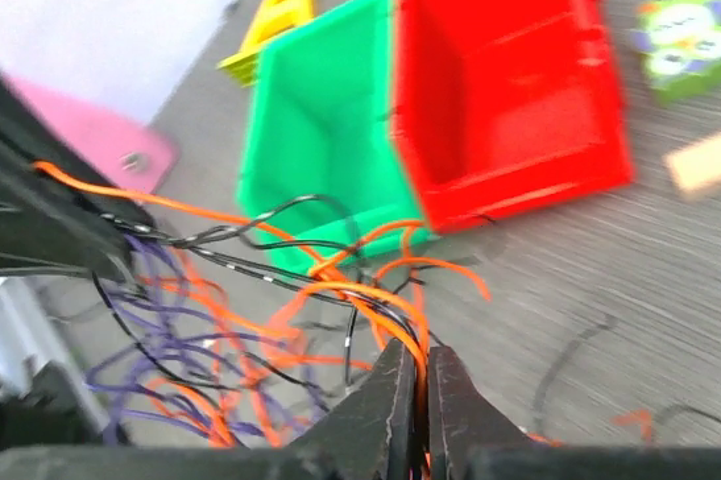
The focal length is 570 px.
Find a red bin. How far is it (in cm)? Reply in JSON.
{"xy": [509, 137], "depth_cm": 38.7}
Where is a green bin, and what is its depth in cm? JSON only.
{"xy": [319, 150], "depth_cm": 45.9}
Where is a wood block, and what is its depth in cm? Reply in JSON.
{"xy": [719, 162], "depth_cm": 29.4}
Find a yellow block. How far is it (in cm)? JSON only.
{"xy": [284, 12], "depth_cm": 57.7}
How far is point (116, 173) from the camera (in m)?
0.57
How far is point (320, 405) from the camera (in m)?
0.37
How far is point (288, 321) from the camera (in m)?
0.42
